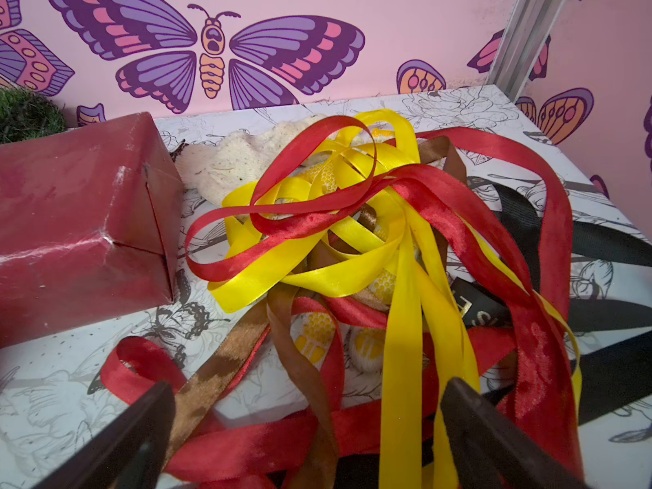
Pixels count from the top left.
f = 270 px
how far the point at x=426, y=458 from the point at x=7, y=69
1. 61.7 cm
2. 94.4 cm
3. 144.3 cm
1. 61.7 cm
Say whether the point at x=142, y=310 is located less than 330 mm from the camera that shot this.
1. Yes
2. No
1. Yes
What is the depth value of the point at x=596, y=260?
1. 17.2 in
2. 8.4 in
2. 8.4 in
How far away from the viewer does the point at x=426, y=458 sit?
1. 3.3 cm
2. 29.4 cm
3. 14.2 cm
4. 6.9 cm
3. 14.2 cm
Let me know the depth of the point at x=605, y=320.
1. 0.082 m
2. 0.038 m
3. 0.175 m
3. 0.175 m
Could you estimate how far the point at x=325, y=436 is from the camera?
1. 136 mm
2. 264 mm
1. 136 mm
